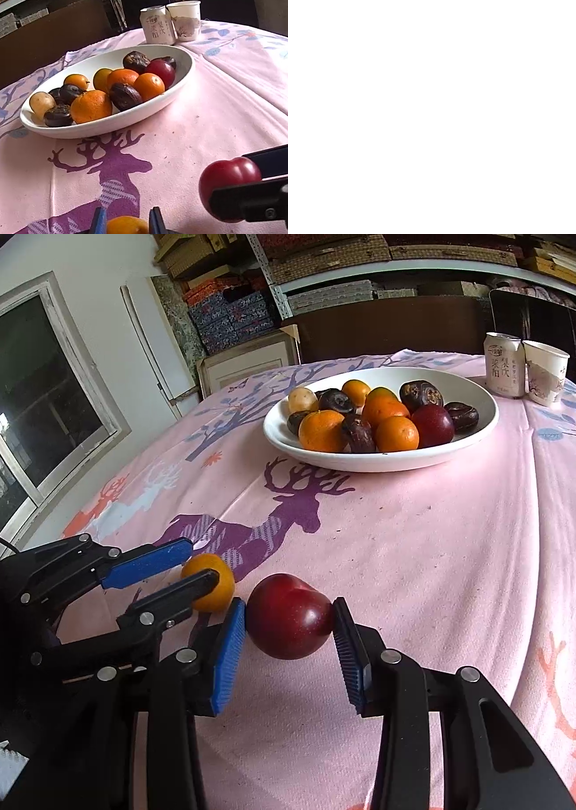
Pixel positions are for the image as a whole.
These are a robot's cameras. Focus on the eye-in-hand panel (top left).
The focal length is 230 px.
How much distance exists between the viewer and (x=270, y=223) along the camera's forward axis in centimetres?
12.7

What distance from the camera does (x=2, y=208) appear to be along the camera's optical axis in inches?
7.64

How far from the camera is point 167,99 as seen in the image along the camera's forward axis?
0.793 ft

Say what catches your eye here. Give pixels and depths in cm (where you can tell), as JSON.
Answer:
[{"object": "plum", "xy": [223, 174], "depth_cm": 12.0}, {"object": "paper cup", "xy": [186, 19], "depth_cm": 45.2}, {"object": "white oval bowl", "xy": [187, 63]}, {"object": "drink can", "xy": [158, 24], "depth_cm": 45.3}]

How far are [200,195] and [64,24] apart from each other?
1.18 meters

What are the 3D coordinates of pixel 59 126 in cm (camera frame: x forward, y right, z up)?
(26.9, -10.2, -0.9)

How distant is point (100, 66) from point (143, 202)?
1.010 feet

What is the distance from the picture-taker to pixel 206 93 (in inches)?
11.22

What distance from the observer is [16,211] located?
188 mm

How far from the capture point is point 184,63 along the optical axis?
32.0 cm

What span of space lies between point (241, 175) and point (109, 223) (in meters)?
0.08

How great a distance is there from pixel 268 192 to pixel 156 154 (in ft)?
0.44

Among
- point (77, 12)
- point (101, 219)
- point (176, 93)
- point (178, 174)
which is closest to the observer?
point (101, 219)

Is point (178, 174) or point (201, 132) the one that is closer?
point (178, 174)

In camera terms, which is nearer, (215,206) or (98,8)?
(215,206)

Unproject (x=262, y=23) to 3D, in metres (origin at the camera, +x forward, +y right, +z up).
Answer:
(1.403, 0.843, 0.701)

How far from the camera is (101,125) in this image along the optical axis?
0.720 ft

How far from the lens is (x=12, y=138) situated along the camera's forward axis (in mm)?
309
